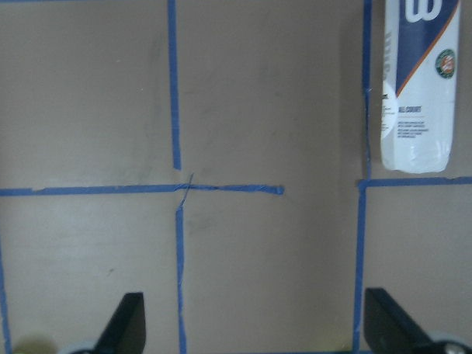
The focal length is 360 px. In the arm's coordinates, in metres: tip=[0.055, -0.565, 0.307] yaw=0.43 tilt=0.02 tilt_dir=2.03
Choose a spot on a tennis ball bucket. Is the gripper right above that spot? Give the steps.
Tennis ball bucket: pixel (418, 82)
Where the gripper would land: (236, 194)
Gap right in the picture ≈ 0.197 m
Gap up in the picture ≈ 0.127 m
Picture right, in the arm's axes = (cos(yaw), sin(yaw)) = (cos(0.43), sin(0.43)) = (0.909, 0.417)
Picture up, in the arm's axes = (-sin(yaw), cos(yaw)) = (-0.417, 0.909)
Move = gap right × picture right + gap up × picture up = 0.197 × (0.909, 0.417) + 0.127 × (-0.417, 0.909) = (0.126, 0.198) m
Target = tip + move = (0.055, -0.565) + (0.126, 0.198) = (0.181, -0.367) m
Distance to move = √(0.126² + 0.198²) = 0.235 m
Lined up (within 0.02 m)? 0.235 ≥ 0.02, so no
